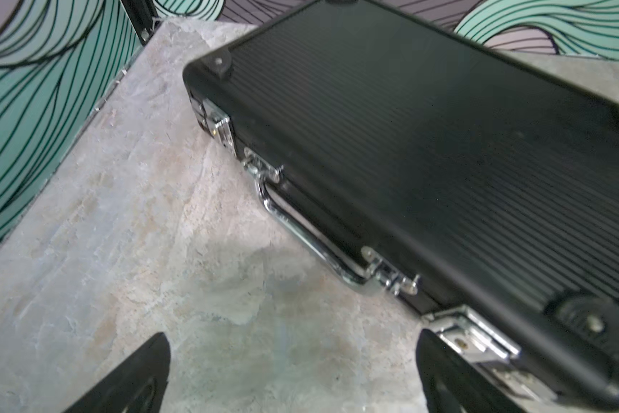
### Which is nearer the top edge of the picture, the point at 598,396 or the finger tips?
The finger tips are nearer the top of the picture than the point at 598,396.

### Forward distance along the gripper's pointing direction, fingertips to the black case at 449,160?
8.8 cm ahead.

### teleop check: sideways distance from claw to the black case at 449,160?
Best guess: 10.1 cm to the right.

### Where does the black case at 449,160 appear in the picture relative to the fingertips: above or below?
The black case at 449,160 appears above the fingertips in the picture.

